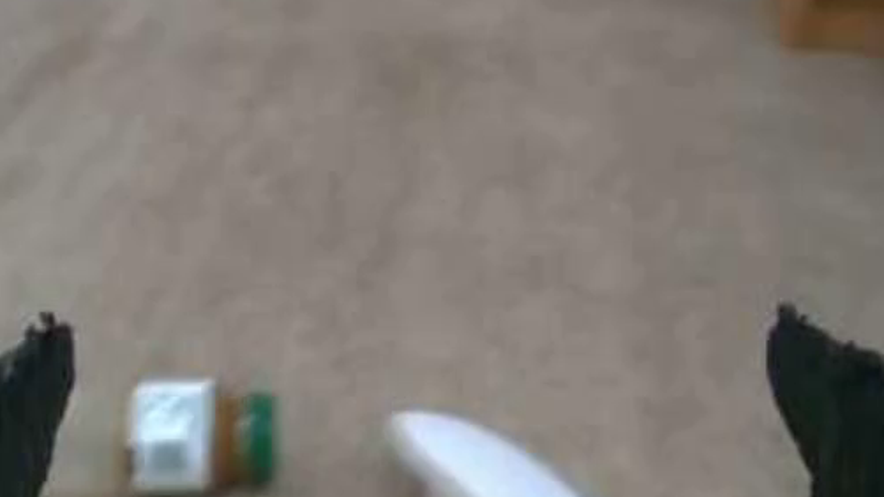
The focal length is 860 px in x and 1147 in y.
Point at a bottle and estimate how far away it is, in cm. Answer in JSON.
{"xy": [191, 439], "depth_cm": 50.9}
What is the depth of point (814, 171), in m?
0.810
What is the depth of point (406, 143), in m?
0.834
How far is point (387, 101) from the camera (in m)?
0.887
